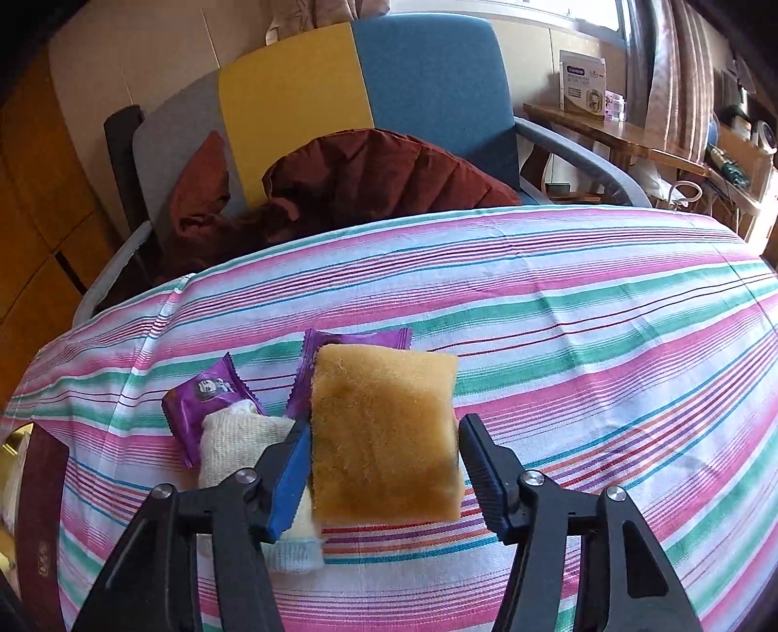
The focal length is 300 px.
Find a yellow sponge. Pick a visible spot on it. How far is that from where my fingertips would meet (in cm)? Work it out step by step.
Where the fingertips would meet: at (389, 421), depth: about 12.9 cm
Yellow sponge: at (382, 411), depth: about 10.0 cm
Forward = object depth - fingertip depth = 10.0 - 12.9 = -2.9 cm
Right of the fingertips: about -0.3 cm
Down from the fingertips: about -1.2 cm
Total distance = sqrt(forward^2 + right^2 + down^2) = sqrt((-2.9)^2 + (-0.3)^2 + (-1.2)^2) = 3.2 cm
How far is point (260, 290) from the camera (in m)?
0.235
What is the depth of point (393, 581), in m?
0.097
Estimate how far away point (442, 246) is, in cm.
23.2
